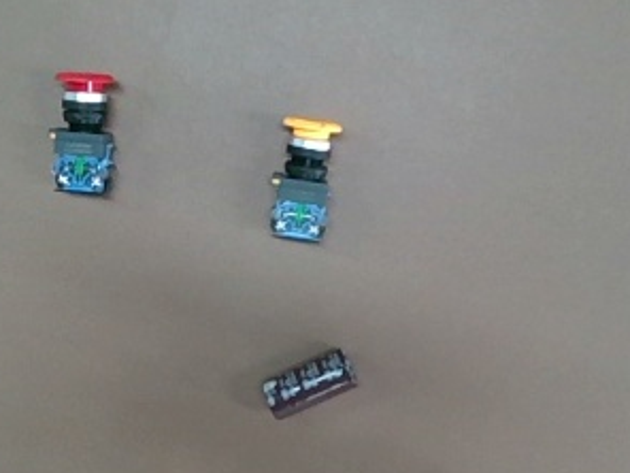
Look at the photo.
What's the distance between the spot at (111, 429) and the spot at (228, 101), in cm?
25.0 centimeters
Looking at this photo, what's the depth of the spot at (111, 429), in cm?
Its depth is about 58.8 centimeters.
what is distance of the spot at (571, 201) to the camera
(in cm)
Estimated at 57.3 centimeters.
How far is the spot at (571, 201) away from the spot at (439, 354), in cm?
Around 13.9 centimeters.
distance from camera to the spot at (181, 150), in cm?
Roughly 56.6 centimeters from the viewpoint.
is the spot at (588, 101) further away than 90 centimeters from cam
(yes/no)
No.
